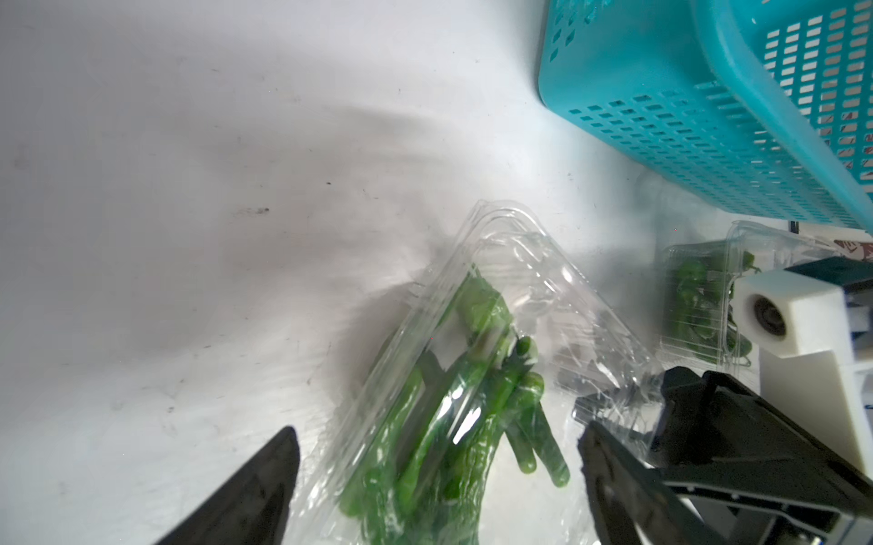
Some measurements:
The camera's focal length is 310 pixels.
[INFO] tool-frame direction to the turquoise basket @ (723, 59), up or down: up
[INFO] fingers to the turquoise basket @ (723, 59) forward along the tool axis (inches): 2.0
